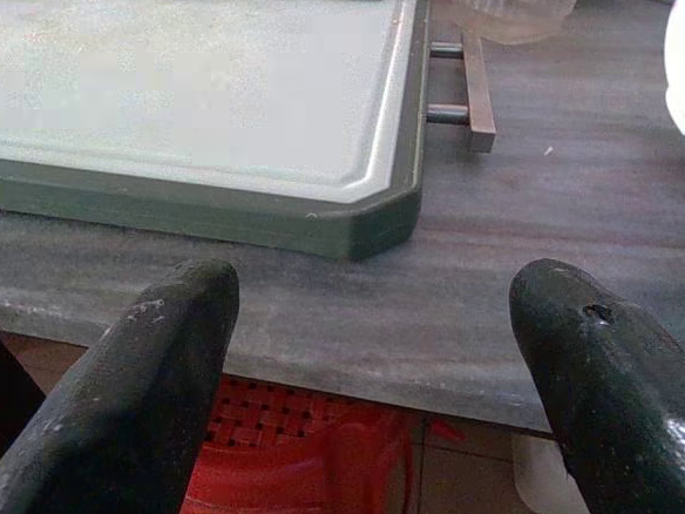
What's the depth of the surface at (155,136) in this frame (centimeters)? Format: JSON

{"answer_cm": 19.3}

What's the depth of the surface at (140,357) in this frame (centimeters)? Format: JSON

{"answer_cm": 6.5}

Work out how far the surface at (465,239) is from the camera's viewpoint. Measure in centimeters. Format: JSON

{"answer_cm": 18.7}

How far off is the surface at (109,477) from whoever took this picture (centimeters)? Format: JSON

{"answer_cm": 5.7}

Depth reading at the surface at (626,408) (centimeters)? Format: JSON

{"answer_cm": 6.3}

